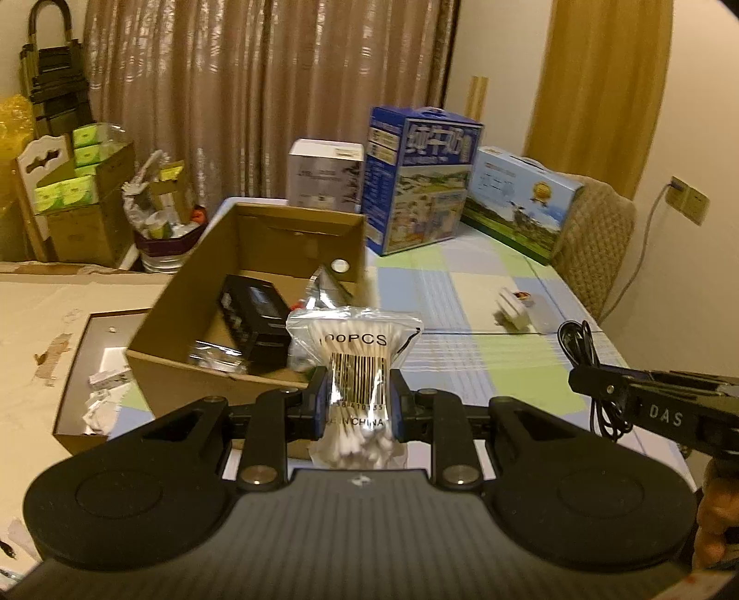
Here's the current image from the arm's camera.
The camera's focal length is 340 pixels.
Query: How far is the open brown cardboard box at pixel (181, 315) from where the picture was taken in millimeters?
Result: 366
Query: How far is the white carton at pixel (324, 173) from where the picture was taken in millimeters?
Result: 614
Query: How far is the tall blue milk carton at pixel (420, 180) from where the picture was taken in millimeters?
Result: 625
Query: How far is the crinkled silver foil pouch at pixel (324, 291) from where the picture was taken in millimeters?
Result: 438
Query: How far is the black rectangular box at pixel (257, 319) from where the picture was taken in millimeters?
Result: 402
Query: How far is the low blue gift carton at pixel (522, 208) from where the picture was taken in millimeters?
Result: 744
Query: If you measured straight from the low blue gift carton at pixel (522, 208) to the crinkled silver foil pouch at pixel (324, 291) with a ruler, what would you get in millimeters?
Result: 566
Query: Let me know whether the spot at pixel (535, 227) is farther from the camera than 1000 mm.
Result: Nope
